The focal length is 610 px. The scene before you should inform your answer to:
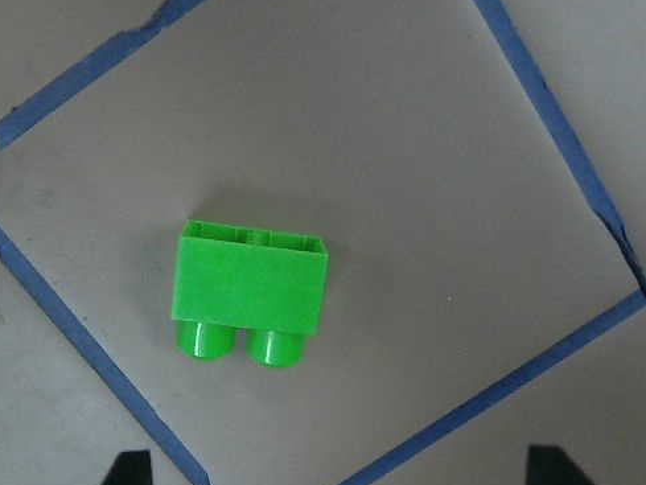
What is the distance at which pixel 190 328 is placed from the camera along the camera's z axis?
261 mm

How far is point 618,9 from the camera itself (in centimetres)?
28.0

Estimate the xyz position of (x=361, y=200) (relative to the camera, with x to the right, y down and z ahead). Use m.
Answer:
(0.018, -0.020, 0.286)

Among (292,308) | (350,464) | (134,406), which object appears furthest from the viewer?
(350,464)

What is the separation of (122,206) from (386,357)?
14.6 centimetres

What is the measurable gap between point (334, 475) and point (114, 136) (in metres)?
0.201

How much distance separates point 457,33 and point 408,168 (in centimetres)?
6.2

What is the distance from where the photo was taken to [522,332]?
31.2 cm

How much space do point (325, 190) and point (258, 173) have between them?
3.2 cm

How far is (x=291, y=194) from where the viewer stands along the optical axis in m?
0.281

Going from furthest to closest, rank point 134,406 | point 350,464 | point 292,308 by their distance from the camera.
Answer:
point 350,464 > point 134,406 > point 292,308

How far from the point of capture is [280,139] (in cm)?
27.5

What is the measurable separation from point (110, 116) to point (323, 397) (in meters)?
0.167

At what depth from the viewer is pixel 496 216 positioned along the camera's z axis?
295mm

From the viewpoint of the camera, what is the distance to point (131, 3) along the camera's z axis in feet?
0.833

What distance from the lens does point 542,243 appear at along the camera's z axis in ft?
0.990

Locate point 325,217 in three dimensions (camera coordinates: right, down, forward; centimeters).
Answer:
(0.1, -1.2, 28.6)

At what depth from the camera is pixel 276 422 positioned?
1.014 ft

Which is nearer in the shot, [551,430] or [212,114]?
[212,114]

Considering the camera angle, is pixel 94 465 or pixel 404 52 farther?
pixel 94 465

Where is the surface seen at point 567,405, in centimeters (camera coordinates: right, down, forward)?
(12.6, 8.4, 32.6)

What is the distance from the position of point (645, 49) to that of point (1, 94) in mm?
286
